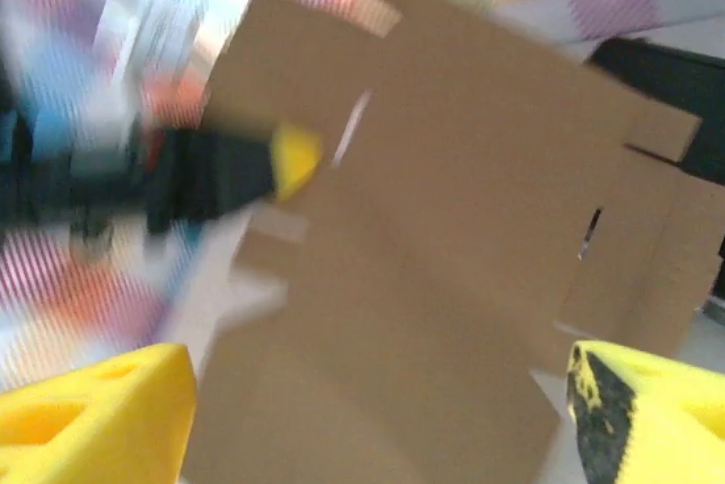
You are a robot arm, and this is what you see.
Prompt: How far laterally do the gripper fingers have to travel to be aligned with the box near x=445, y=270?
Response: right by 4.6 cm

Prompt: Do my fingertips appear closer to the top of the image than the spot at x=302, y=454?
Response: yes

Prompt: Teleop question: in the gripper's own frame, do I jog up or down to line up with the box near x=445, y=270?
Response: down

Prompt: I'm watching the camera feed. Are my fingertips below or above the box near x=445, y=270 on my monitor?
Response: below

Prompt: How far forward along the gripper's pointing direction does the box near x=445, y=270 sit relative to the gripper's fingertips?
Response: 20.2 cm

